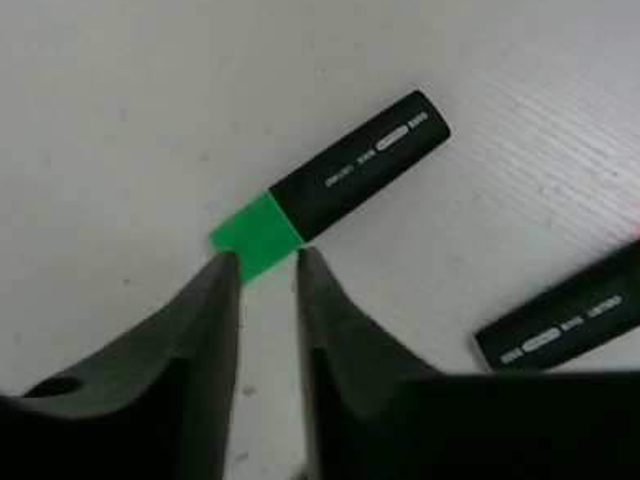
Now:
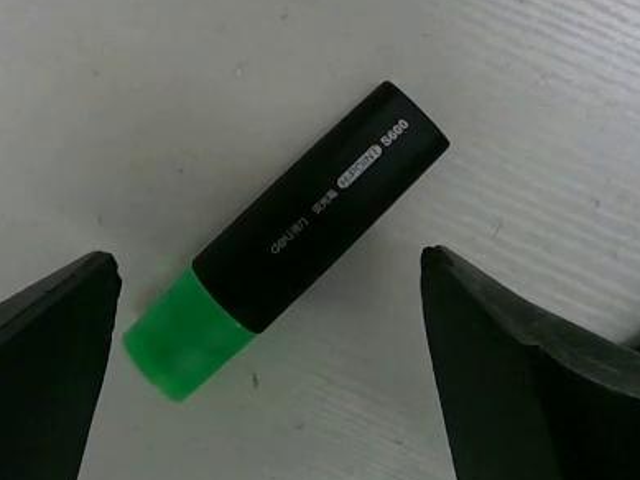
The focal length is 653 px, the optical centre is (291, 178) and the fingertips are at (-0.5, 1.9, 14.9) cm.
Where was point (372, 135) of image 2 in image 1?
[403, 119]
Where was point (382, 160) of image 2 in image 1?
[407, 137]
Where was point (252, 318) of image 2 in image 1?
[304, 228]
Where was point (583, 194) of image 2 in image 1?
[532, 182]
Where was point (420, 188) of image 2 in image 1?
[427, 164]
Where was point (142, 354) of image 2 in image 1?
[222, 246]
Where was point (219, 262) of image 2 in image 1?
[289, 187]
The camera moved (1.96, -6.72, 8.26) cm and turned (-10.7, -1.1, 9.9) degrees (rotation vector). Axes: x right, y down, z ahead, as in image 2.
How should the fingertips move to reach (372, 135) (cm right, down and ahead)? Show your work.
Match in image 1: (403, 119)
Lens distortion: small
Without the rotation = (403, 119) rotated by (10.7, 1.1, -9.9) degrees = (397, -28)
Disparity in y = -28 - 135 = -163 px
Pixels from centre = -28 - 178 = -206 px
Depth = (focal length × move down - pixels from centre × move ahead) / disparity = (653 × (-6.72) - (-206) × 8.26) / (-163) = (-4388.16 - (-1701.56)) / (-163) = -2686.6 / (-163) = 16.5 cm
Right of the camera = (x - centre x) × depth / focal length = (372 - 291) × 16.5 / 653 = 2.0 cm
Down from the camera = (y - centre y) × depth / focal length = (135 - 178) × 16.5 / 653 = -1.1 cm
From the fingertips = (right, down, depth) - fingertips = (2.0, -1.1, 16.5) - (-0.5, 1.9, 14.9) = (2.5, -3.0, 1.6) cm
Would the fingertips close on that exact spot? no
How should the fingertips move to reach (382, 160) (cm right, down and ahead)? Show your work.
Match in image 1: (407, 137)
Lens distortion: small
Without the rotation = (407, 137) rotated by (10.7, 1.1, -9.9) degrees = (404, -10)
Disparity in y = -10 - 160 = -170 px
Pixels from centre = -10 - 178 = -188 px
Depth = (focal length × move down - pixels from centre × move ahead) / disparity = (653 × (-6.72) - (-188) × 8.26) / (-170) = (-4388.16 - (-1552.88)) / (-170) = -2835.28 / (-170) = 16.7 cm
Right of the camera = (x - centre x) × depth / focal length = (382 - 291) × 16.7 / 653 = 2.3 cm
Down from the camera = (y - centre y) × depth / focal length = (160 - 178) × 16.7 / 653 = -0.5 cm
From the fingertips = (right, down, depth) - fingertips = (2.3, -0.5, 16.7) - (-0.5, 1.9, 14.9) = (2.8, -2.4, 1.8) cm
Would the fingertips close on that exact spot? no
